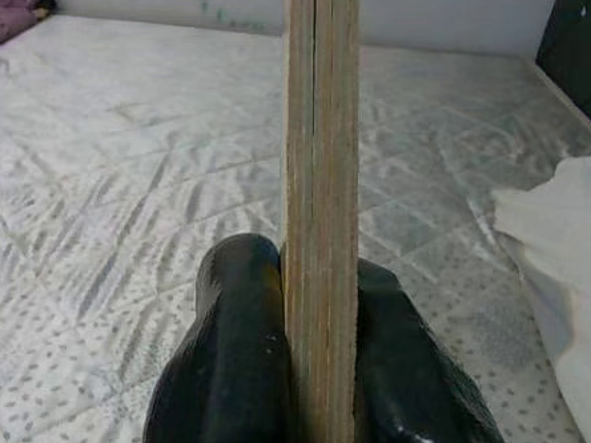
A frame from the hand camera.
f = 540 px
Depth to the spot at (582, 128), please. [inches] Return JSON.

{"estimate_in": 42.5}

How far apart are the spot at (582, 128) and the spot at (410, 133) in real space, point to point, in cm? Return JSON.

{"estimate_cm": 35.8}

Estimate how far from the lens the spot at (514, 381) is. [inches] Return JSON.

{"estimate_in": 21.9}

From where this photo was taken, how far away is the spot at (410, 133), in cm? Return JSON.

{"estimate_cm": 99.7}

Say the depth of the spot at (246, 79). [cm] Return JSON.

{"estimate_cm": 113.4}

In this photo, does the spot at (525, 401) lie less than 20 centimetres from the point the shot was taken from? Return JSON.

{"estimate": false}

